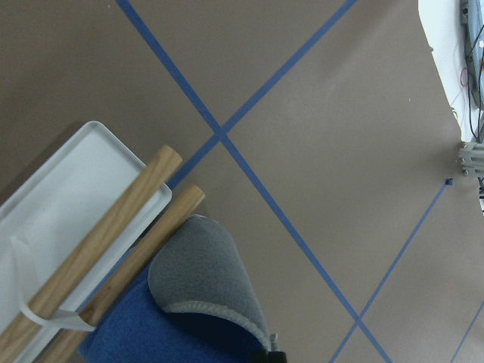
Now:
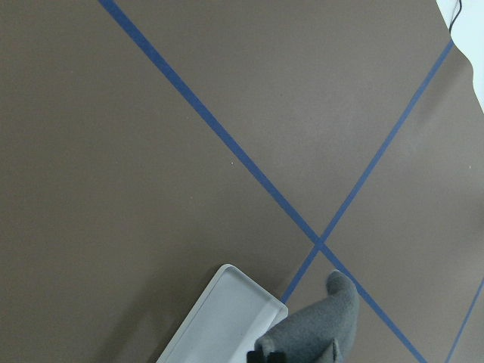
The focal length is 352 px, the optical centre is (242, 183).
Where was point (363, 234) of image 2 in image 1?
[276, 137]
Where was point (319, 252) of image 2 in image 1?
[219, 143]
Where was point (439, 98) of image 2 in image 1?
[378, 14]
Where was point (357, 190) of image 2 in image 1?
[271, 86]
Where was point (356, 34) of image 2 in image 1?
out of view
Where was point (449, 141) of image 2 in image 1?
[387, 64]
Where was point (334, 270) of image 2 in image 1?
[236, 166]
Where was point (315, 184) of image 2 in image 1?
[219, 65]
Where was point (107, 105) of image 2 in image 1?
out of view
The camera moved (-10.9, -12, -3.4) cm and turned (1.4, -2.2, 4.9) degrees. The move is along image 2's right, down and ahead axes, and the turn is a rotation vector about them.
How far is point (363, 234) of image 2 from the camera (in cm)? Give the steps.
Match in image 1: (276, 137)
Lens distortion: small
With the camera's turn undone = (276, 137) rotated by (-1.4, 2.2, -4.9) degrees = (286, 142)
Shift in y = 142 - 234 = -92 px
Pixels from centre = 142 - 183 = -41 px
Depth = (focal length × move down - pixels from centre × move ahead) / shift = (352 × (-12) - (-41) × (-3.4)) / (-92) = (-4224 - 139.4) / (-92) = -4363.4 / (-92) = 47.4 cm
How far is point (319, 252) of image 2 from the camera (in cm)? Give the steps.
Match in image 1: (219, 143)
Lens distortion: small
With the camera's turn undone = (219, 143) rotated by (-1.4, 2.2, -4.9) degrees = (230, 153)
Shift in y = 153 - 252 = -99 px
Pixels from centre = 153 - 183 = -30 px
Depth = (focal length × move down - pixels from centre × move ahead) / shift = (352 × (-12) - (-30) × (-3.4)) / (-99) = (-4224 - 102) / (-99) = -4326 / (-99) = 43.7 cm
